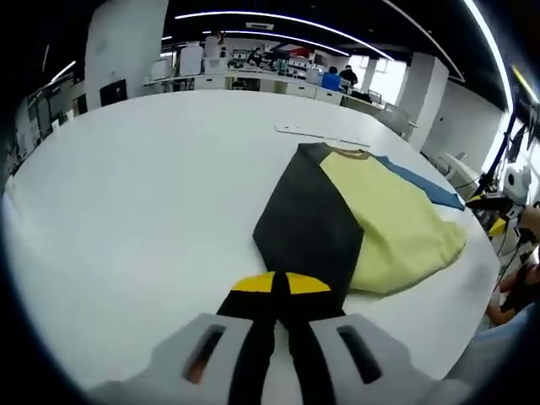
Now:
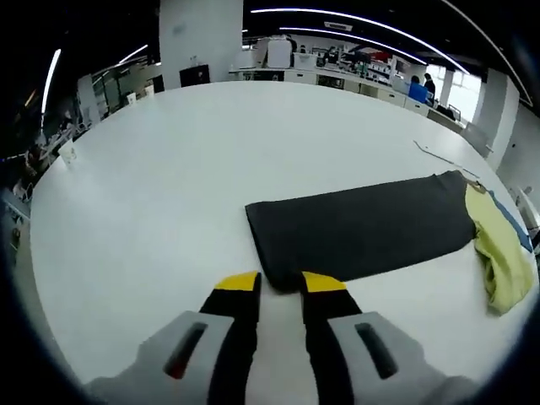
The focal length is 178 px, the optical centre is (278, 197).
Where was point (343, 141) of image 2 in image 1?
[181, 142]
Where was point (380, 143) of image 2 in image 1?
[221, 135]
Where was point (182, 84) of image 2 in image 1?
[102, 103]
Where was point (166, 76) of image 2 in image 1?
[89, 95]
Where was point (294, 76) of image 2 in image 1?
[203, 82]
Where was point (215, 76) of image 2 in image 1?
[132, 91]
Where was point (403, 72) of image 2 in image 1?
[323, 64]
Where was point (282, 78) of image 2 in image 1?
[192, 86]
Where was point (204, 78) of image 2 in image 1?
[122, 94]
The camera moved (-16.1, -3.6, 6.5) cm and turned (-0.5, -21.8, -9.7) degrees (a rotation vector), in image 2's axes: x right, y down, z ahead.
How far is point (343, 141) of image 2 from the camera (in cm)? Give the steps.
Match in image 1: (181, 142)
Lens distortion: too large to triangulate
Estimated depth ~ 28.8 cm
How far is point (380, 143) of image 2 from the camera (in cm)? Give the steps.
Match in image 1: (221, 135)
Lens distortion: too large to triangulate
Estimated depth ~ 29.7 cm
